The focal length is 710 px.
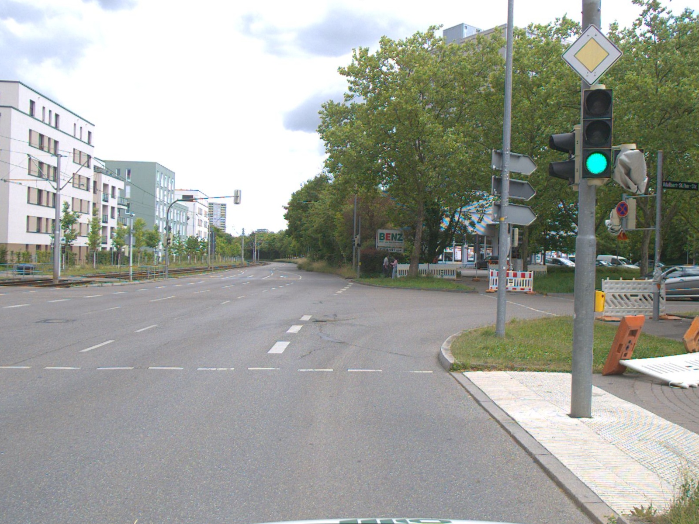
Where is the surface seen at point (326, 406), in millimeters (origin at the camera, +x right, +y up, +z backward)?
(-245, -1455, -7457)

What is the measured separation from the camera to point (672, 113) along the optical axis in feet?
107

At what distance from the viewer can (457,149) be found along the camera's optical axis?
3849 centimetres

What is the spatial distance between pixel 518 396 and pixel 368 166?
34252mm

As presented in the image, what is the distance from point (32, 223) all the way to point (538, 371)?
246 feet

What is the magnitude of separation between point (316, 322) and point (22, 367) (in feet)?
26.1

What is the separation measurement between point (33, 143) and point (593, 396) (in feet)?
254

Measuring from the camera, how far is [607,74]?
6766 millimetres

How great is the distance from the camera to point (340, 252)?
67819 mm

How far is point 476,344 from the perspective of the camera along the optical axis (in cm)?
1150

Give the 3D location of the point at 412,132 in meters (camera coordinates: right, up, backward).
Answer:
(4.08, 7.98, -45.54)

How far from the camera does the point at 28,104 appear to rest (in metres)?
73.2

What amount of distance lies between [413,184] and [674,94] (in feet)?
69.9

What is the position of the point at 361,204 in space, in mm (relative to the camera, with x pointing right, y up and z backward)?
(814, 3860, -49869)

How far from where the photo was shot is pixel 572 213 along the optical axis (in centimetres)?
5813

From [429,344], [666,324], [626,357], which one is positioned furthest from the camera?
[666,324]

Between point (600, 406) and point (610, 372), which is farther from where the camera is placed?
point (610, 372)

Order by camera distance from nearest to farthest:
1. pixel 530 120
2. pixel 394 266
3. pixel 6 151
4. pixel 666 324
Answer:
pixel 666 324 < pixel 530 120 < pixel 394 266 < pixel 6 151

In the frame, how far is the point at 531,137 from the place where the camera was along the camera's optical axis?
1779 inches

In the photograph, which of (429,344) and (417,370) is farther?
(429,344)

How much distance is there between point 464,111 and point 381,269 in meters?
13.0

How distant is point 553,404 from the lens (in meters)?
7.41

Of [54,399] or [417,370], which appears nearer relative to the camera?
[54,399]
